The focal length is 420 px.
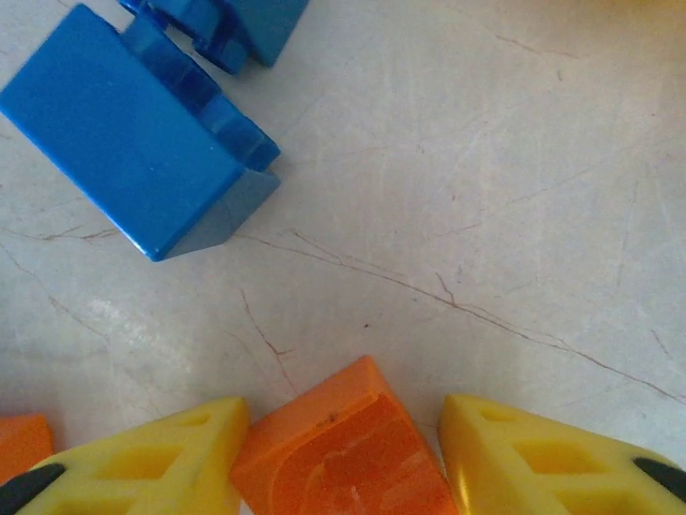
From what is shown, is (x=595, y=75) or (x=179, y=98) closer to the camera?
(x=179, y=98)

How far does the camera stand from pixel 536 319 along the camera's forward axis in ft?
0.293

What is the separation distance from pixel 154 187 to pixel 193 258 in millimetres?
34

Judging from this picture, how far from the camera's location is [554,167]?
8.5 cm

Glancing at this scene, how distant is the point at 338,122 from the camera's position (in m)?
0.086

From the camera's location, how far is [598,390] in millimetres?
91

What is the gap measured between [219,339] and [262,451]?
0.087 ft

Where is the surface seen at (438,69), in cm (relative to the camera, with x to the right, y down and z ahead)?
(2.0, -3.8, 8.4)

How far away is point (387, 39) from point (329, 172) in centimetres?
2.9

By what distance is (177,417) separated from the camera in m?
0.079

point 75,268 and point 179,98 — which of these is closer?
point 179,98

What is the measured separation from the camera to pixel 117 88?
5.7cm

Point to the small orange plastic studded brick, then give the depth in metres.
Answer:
(338,461), 0.076 metres

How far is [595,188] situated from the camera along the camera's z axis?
85 mm

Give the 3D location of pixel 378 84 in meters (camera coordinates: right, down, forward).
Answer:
(0.008, -0.035, 0.085)

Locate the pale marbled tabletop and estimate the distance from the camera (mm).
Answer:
(493, 161), 86 mm

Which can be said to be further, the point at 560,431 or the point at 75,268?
the point at 75,268

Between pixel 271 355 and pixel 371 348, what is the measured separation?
2.2cm

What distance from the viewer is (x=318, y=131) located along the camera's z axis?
0.283 ft
